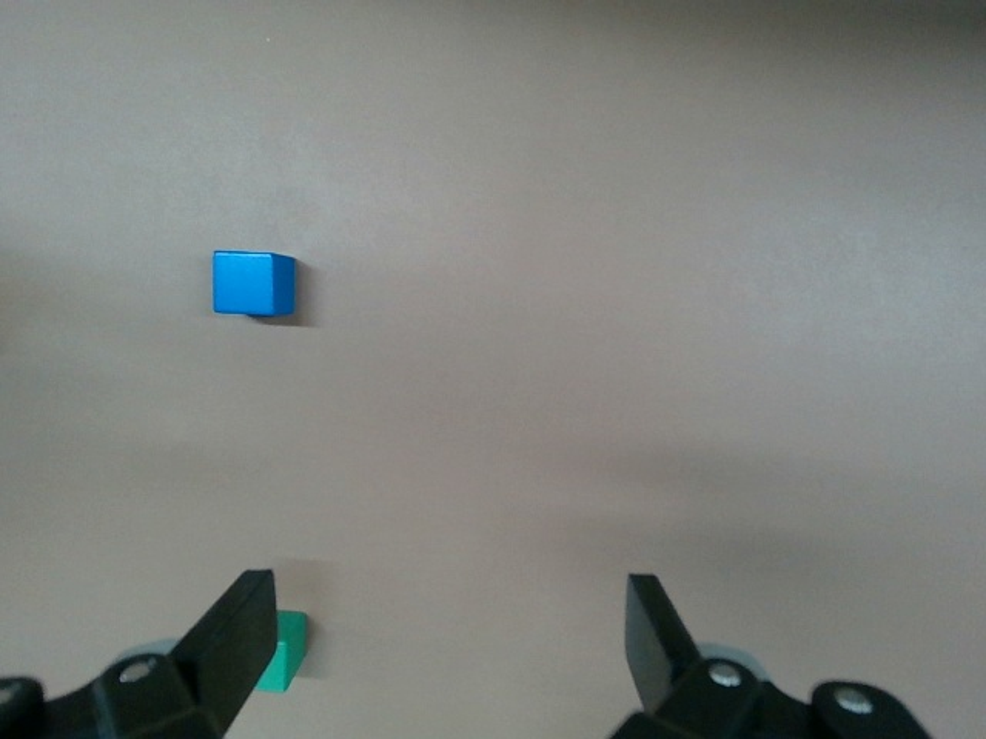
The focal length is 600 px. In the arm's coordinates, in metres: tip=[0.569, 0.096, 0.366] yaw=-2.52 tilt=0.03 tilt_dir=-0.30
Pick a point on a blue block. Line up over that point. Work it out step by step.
Blue block: pixel (251, 280)
Spot straight below the gripper: (489, 400)
Gap right in the picture ~ -0.190 m
Gap up in the picture ~ 0.106 m
Picture right, in the arm's axes = (cos(yaw), sin(yaw)) = (cos(-2.52), sin(-2.52)) = (-0.813, -0.582)
Picture up, in the arm's axes = (-sin(yaw), cos(yaw)) = (0.582, -0.813)
Move = gap right * picture right + gap up * picture up = -0.190 * (-0.813, -0.582) + 0.106 * (0.582, -0.813) = (0.216, 0.024) m
Target = tip + move = (0.569, 0.096) + (0.216, 0.024) = (0.785, 0.120) m
Distance to move = sqrt(0.216**2 + 0.024**2) = 0.217 m
Lined up to begin with (within 0.02 m)? 0.217 >= 0.02, so no
